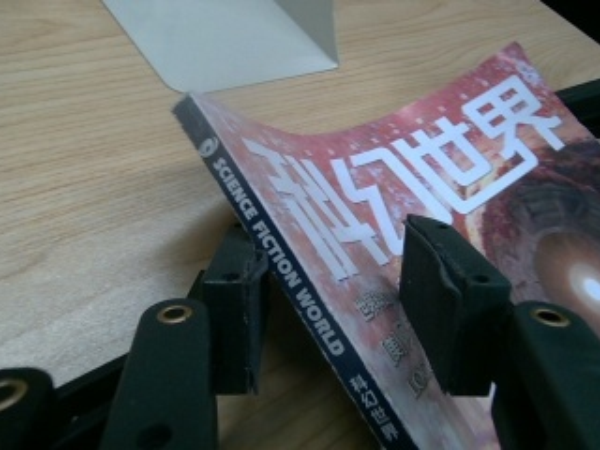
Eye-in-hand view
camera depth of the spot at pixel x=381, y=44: 22.9 cm
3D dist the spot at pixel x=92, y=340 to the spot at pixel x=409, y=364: 7.2 cm
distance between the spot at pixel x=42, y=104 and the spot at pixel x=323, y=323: 11.4 cm
